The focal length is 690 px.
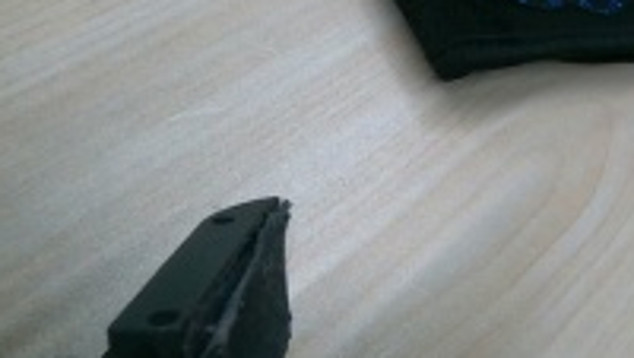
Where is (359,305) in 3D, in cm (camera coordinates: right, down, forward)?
(0.8, 2.3, 12.6)

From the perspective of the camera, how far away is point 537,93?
159 mm

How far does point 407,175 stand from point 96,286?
6.1 centimetres

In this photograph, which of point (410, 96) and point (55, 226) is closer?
point (55, 226)

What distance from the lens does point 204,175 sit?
0.443 feet

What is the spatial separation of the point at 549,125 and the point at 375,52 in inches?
1.73

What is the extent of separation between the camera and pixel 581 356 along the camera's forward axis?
0.416ft

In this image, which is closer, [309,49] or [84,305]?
[84,305]

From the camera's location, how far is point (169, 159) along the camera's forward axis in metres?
0.14

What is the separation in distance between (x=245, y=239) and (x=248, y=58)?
0.07 meters

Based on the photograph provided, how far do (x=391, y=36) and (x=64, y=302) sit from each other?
0.291ft

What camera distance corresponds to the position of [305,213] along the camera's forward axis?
0.13 meters

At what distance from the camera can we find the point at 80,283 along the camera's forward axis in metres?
0.12

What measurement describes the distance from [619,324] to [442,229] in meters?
0.04

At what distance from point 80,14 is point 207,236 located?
7.9 cm

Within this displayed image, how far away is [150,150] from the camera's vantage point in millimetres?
136

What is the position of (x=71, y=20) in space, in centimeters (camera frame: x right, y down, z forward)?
(-4.8, -3.2, 14.8)

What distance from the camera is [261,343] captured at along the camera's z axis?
0.09 meters

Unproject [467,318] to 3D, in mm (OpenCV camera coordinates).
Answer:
(29, 27, 128)

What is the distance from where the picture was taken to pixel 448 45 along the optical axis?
149 millimetres
